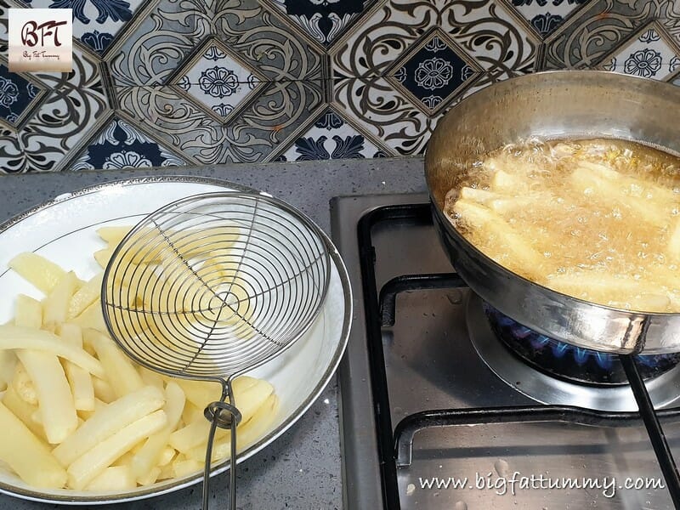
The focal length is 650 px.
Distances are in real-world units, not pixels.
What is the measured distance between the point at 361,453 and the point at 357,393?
0.06 metres

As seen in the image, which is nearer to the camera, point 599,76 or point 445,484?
point 445,484

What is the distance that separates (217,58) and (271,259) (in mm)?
255

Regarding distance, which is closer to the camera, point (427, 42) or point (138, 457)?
point (138, 457)

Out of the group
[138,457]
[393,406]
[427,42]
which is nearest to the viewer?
[138,457]

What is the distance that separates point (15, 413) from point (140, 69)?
0.43 meters

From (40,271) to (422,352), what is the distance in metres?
0.42

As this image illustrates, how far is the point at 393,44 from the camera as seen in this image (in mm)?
795

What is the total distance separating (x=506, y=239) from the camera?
62 cm

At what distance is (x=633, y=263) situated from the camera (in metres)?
0.61

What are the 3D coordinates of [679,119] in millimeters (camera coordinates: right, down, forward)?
(368, -147, 708)

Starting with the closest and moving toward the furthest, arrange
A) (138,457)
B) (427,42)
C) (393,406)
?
(138,457) < (393,406) < (427,42)

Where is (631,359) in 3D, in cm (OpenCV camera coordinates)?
(26, 9, 59)

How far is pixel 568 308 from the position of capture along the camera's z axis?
19.1 inches

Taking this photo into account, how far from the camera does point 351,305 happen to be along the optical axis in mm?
652

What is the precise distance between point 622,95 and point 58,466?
0.67 meters

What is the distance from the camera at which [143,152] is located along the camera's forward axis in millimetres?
881

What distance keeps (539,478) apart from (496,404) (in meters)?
0.08

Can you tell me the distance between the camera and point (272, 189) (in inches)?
34.5

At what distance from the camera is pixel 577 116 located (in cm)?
75

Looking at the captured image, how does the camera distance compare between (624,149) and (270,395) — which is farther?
(624,149)

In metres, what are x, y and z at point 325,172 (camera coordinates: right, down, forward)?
(-0.02, -0.11, 0.90)

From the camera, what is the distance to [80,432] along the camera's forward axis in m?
0.55
